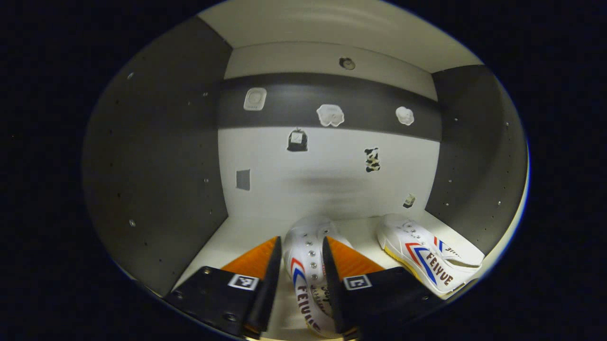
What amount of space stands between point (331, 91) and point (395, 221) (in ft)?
0.91

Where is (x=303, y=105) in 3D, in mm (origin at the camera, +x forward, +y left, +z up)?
(231, 0, 131)

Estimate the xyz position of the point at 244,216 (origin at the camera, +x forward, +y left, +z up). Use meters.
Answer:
(0.293, 0.123, -0.102)

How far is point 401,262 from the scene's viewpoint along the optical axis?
15.0 centimetres

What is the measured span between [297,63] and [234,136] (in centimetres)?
19.2

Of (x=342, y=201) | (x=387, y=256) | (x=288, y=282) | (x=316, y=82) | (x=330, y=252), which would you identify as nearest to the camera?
(x=330, y=252)

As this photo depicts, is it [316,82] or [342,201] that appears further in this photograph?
[342,201]

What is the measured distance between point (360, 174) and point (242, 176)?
8.68 inches

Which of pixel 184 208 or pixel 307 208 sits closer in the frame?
pixel 184 208

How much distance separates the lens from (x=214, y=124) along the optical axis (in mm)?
225

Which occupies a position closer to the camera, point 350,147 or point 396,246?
point 396,246

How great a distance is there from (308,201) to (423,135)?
0.30 meters

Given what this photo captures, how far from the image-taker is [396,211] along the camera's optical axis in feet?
0.98

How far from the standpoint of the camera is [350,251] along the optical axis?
0.10m

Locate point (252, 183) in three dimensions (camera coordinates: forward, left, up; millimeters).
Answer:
(273, 96, -22)

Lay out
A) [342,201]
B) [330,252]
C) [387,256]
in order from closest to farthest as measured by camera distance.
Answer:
[330,252]
[387,256]
[342,201]

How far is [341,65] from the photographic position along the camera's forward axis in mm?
204

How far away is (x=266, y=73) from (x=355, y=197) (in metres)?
0.32

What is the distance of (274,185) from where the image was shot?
10.80 inches

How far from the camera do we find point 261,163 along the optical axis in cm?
26.2

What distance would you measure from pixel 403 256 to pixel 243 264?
0.19m

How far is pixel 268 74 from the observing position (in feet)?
0.69

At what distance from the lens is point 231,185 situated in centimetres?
27.3
